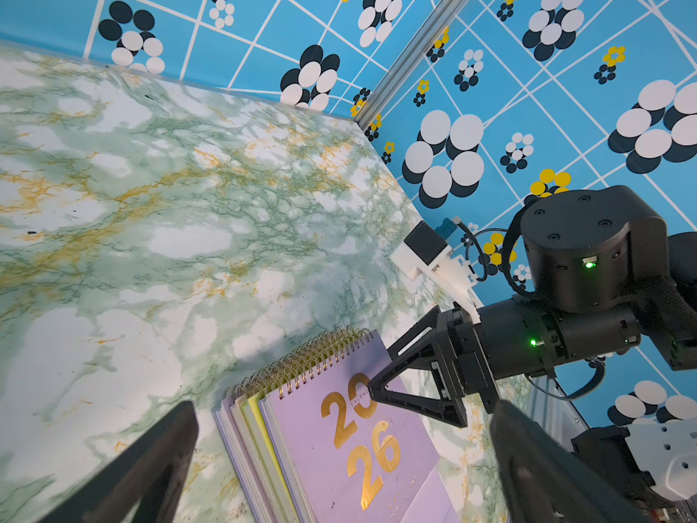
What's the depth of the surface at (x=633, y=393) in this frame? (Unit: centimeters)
67.0 centimeters
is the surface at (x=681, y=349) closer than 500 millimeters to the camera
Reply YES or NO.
YES
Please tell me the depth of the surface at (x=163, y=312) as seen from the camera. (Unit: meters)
0.262 meters
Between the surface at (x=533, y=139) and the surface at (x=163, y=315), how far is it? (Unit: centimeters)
75.3 centimeters
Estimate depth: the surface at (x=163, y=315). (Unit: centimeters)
26.1 centimeters
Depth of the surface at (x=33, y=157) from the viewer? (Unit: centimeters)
25.3 centimeters
